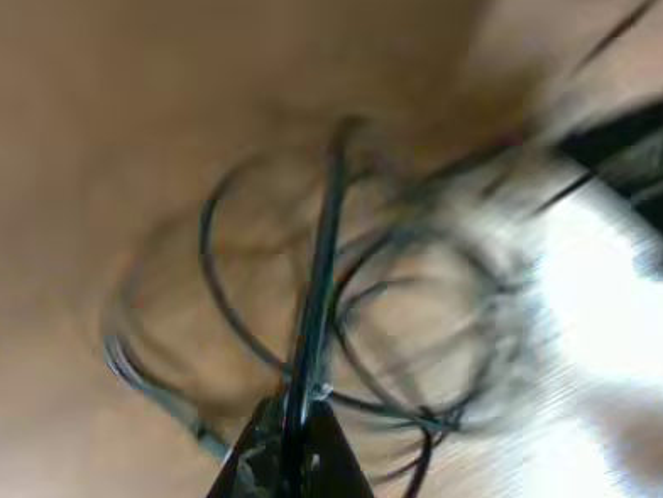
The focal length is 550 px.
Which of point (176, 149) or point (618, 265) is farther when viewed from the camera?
point (618, 265)

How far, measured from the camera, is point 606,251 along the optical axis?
29.6 centimetres

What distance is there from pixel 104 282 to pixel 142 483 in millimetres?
99

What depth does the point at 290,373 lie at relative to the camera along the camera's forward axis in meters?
0.266

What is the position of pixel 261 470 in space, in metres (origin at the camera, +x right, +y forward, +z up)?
(-0.009, 0.069, -0.027)

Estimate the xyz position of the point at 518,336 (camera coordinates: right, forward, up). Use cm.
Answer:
(9.7, 29.2, -4.5)

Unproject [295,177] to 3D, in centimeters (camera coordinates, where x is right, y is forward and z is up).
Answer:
(-1.7, 25.3, 3.3)

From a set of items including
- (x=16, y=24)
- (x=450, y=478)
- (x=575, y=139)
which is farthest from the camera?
(x=450, y=478)

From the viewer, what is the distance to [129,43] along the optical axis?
9.01 inches

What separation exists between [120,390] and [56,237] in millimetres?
75

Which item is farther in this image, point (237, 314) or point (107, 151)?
point (237, 314)

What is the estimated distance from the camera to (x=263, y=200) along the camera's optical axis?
25.2 centimetres

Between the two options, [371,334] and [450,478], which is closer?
[371,334]

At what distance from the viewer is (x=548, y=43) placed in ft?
0.892

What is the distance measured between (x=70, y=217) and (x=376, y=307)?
147 mm

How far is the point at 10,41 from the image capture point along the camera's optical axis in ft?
0.717

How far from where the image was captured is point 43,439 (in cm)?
24.5

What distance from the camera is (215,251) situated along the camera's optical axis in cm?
25.0

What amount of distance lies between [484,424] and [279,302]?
12.9 cm

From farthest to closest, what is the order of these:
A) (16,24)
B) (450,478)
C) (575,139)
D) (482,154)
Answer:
(450,478)
(482,154)
(575,139)
(16,24)

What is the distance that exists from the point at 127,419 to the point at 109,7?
183mm

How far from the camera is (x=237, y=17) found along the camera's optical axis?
23.7 centimetres

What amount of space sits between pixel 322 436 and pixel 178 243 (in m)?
0.183
